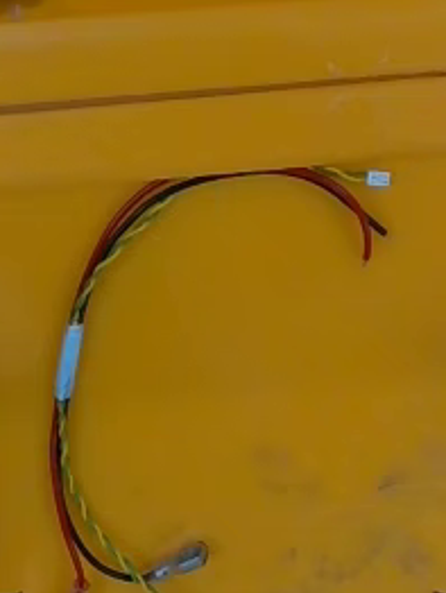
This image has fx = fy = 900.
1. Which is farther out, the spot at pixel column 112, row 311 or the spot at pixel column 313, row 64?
spot at pixel column 112, row 311
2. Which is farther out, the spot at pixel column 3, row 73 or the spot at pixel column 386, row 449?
spot at pixel column 386, row 449
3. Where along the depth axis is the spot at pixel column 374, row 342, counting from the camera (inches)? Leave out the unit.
9.9
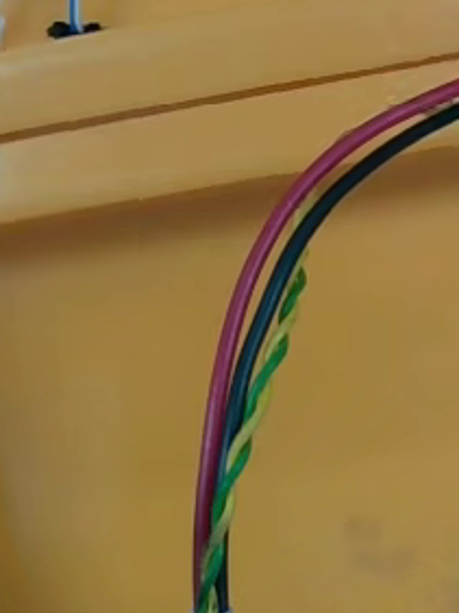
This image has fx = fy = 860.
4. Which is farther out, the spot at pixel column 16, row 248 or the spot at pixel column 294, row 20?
spot at pixel column 16, row 248
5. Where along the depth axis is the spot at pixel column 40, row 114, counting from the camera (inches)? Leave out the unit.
6.7
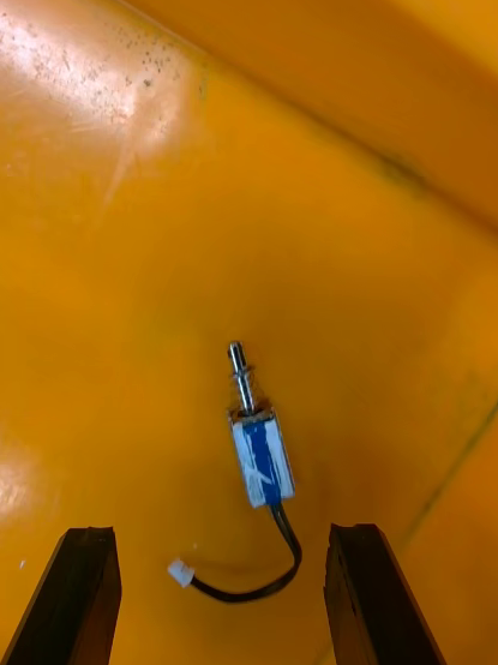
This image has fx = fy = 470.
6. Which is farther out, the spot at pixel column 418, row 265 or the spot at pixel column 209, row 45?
spot at pixel column 418, row 265
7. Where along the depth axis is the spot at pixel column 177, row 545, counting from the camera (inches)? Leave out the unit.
6.8
